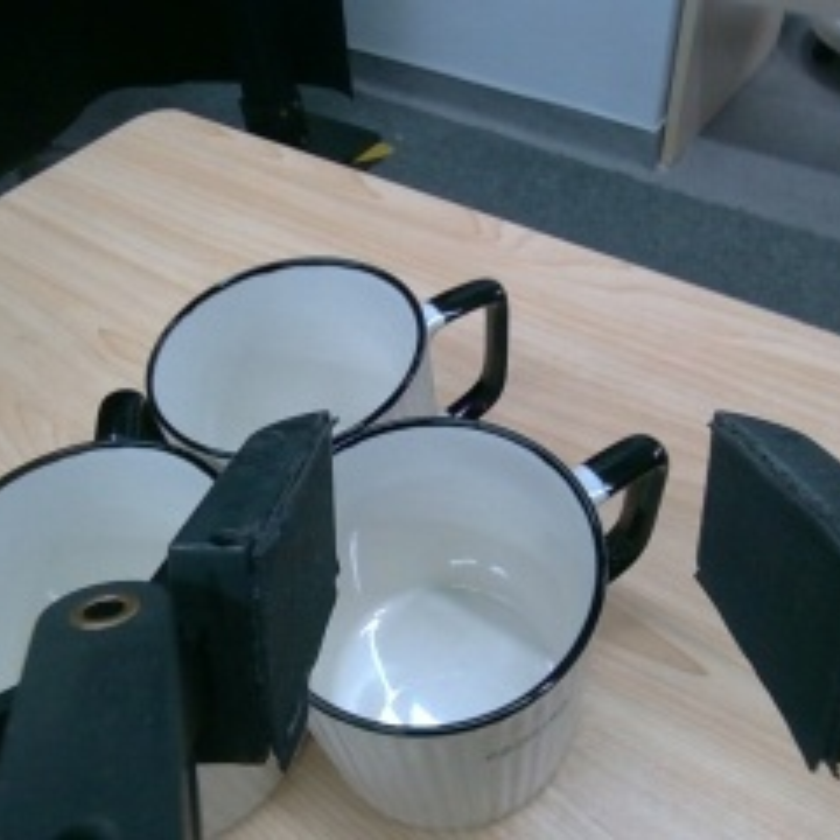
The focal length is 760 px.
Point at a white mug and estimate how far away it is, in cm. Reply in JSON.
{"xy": [302, 341], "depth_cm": 27.6}
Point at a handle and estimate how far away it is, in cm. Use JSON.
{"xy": [481, 292], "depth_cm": 26.9}
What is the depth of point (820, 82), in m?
1.645
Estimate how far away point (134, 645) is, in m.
0.061
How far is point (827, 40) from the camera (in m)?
1.642
